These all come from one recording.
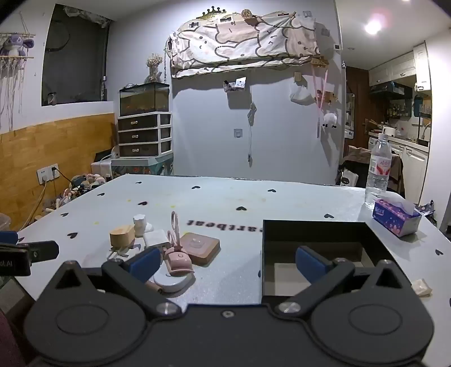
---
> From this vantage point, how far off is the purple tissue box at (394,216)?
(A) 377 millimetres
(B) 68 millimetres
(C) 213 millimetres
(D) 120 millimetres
A
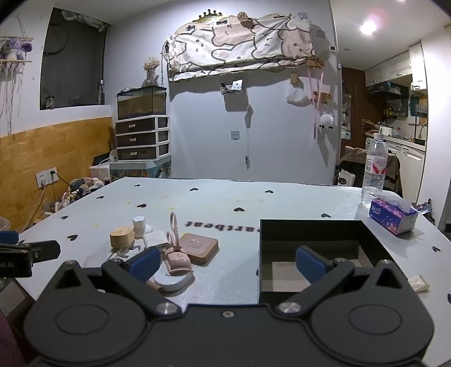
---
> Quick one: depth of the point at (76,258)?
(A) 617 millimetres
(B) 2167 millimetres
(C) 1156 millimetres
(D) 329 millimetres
D
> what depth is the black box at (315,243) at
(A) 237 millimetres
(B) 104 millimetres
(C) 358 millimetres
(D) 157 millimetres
C
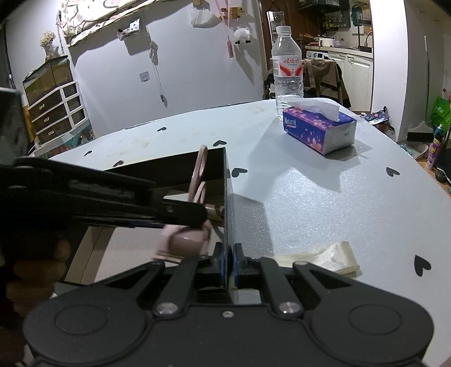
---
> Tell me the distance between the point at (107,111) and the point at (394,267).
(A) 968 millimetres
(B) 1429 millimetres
B
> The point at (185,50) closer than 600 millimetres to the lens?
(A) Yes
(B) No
B
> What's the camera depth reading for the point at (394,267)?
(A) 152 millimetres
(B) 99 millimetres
A
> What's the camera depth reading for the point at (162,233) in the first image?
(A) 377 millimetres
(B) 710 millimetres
A
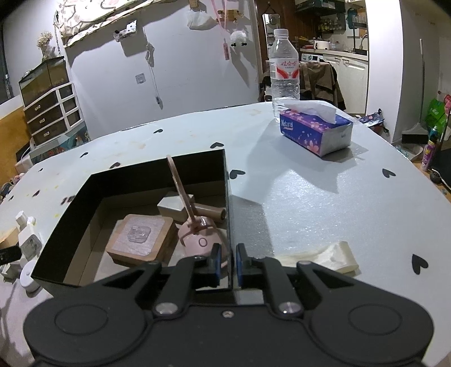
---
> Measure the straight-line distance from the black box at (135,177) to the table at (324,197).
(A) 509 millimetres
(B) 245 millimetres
B
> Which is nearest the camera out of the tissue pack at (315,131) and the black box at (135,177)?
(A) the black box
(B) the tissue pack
A
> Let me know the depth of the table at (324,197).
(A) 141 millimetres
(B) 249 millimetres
B
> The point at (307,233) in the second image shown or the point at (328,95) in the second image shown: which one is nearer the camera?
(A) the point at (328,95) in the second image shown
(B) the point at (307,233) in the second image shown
B
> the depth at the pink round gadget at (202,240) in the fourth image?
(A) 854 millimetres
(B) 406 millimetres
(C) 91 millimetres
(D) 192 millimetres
D
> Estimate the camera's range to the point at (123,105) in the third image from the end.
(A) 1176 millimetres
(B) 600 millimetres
A
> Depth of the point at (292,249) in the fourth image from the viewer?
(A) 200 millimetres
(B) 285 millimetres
A
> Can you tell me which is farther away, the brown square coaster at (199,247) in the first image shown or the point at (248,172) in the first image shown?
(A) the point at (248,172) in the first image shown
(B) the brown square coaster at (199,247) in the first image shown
A
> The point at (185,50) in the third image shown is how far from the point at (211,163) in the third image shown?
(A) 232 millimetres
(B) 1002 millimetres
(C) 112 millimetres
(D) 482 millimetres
B
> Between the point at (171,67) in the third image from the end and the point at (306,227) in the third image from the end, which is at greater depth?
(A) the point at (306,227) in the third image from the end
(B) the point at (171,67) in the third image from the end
B
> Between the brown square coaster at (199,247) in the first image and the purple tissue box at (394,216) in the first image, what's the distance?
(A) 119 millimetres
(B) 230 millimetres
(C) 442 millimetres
C
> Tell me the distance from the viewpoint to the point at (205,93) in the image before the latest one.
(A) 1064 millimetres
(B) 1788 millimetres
A
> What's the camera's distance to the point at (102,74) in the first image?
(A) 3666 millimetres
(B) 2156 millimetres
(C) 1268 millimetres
C
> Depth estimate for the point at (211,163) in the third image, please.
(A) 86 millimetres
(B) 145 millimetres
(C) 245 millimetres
C
